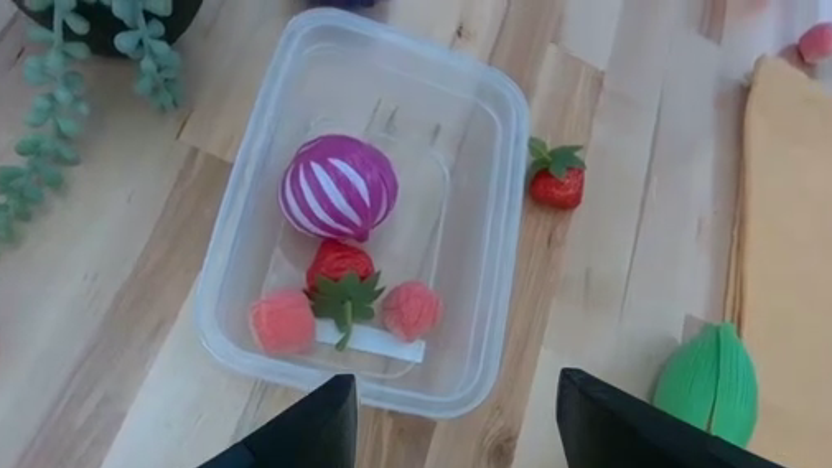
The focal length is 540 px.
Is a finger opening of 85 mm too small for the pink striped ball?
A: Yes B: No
B
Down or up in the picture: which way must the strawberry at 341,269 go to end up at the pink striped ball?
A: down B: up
B
